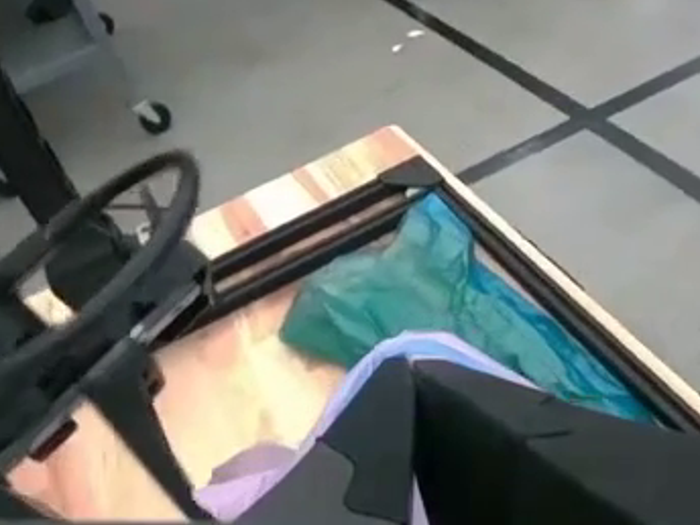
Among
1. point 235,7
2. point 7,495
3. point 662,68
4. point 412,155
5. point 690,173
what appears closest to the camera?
point 7,495

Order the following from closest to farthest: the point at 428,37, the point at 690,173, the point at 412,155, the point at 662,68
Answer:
1. the point at 412,155
2. the point at 690,173
3. the point at 662,68
4. the point at 428,37

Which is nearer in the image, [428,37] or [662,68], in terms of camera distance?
[662,68]

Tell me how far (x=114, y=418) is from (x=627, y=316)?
1487 millimetres

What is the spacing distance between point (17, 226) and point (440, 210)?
195.8 cm

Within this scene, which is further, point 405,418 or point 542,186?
point 542,186

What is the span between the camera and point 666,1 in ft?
8.17

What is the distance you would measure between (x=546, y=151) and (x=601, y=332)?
1.52m

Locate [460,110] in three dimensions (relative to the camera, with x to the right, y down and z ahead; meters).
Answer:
(0.378, -0.519, 2.257)

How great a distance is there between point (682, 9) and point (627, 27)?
0.22m

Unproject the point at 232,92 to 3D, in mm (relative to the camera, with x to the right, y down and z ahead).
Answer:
(-475, -686, 2652)

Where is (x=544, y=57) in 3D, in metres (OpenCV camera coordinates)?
(0.702, -0.741, 2.386)

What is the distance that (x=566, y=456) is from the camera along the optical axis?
60 mm

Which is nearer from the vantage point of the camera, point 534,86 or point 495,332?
point 495,332

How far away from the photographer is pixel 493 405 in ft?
0.25

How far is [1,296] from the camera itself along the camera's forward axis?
0.21 m

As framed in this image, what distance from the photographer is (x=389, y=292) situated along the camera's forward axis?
0.66 meters

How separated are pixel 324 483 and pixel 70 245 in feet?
1.89

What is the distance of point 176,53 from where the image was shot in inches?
117.81

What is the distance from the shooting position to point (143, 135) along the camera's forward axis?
2523 millimetres

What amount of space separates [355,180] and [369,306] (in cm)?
24.1

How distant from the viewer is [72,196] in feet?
1.90

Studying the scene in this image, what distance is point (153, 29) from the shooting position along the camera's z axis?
323.5 centimetres
